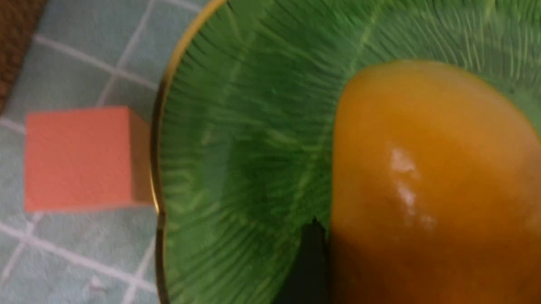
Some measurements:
### What's the range from the camera to the spot at (181, 57)? In cm, please. A rough figure will do. Leave out the unit.
16

### From this vantage point, how far off is the spot at (8, 94)? In cm, please. A rough figure will do. Leave out the unit.
19

### How far off is the spot at (71, 278) from whoever took this picture? In cm, please. A rough figure will do. Leave out the unit.
17

### Find the distance between the spot at (70, 202) and the camera. In cm, please. A rough figure will do. Leave out the unit.
14

### Depth to the spot at (68, 117), please. In cm, please. A rough figure will do. Leave out the unit.
15

### Length of the straight line joining the spot at (10, 62) and the spot at (181, 57)? In cm, please. A rough figure will do. Leave out the unit.
8

